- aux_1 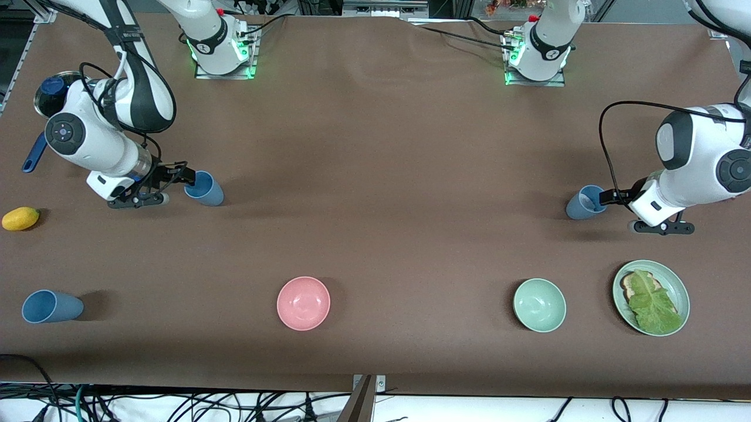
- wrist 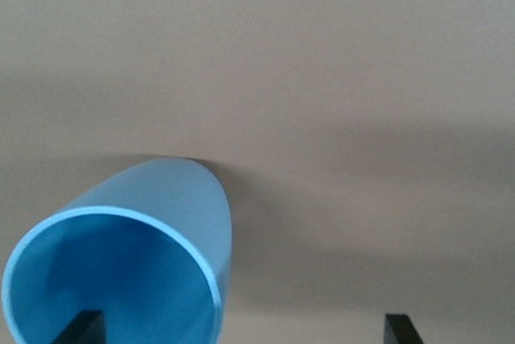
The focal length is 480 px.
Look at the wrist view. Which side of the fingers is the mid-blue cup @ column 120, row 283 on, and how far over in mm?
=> 65 left
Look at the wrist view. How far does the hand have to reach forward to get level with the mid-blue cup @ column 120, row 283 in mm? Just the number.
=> 64
